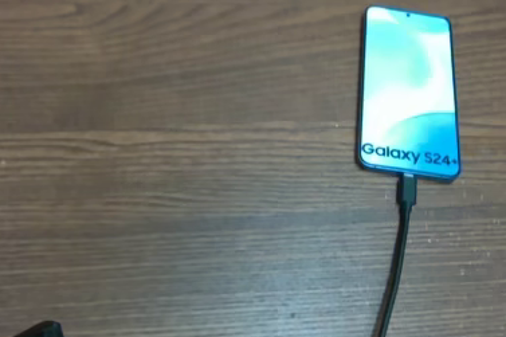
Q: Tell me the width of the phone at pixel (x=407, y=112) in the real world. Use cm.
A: 7.6
